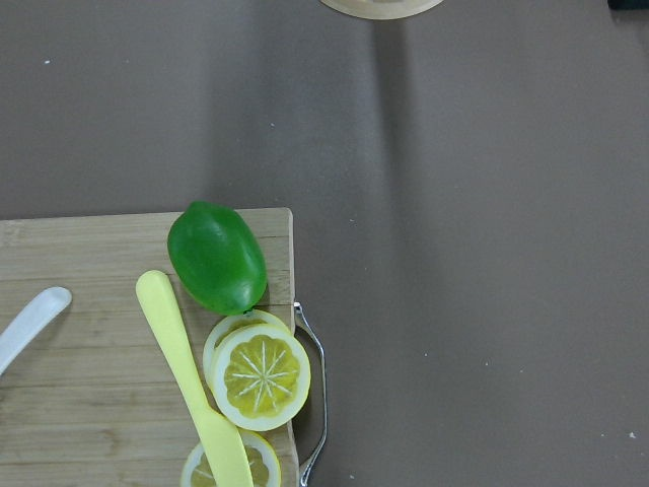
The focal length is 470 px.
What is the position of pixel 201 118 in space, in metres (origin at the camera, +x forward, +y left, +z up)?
(0.345, 0.092, 0.091)

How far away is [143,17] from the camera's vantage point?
14.34 inches

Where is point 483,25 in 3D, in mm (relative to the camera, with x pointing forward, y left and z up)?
(357, -120, 165)

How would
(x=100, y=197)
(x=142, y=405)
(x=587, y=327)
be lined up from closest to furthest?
(x=142, y=405)
(x=587, y=327)
(x=100, y=197)

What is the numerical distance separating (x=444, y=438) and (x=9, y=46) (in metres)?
0.43

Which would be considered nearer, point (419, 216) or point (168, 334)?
point (168, 334)

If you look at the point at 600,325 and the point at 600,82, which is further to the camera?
the point at 600,82

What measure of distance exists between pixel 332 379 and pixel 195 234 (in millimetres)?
129

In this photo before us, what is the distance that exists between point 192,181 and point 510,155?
22.8cm

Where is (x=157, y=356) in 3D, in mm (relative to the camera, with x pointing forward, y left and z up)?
(293, 105, -72)

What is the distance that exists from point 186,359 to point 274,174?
0.455ft

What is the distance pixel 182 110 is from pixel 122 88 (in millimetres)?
50

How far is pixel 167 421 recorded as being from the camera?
0.935 ft

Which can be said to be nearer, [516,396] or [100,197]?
[516,396]

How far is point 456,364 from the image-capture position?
0.30 m

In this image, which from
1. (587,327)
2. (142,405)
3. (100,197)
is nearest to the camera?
(142,405)

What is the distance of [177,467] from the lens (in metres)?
0.28

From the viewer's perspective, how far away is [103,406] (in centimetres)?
28.8

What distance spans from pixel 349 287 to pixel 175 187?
0.467 feet

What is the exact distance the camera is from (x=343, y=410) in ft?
0.99

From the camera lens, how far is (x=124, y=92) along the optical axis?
1.151ft

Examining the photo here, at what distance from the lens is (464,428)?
297 millimetres

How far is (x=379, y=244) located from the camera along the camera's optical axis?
0.32 meters
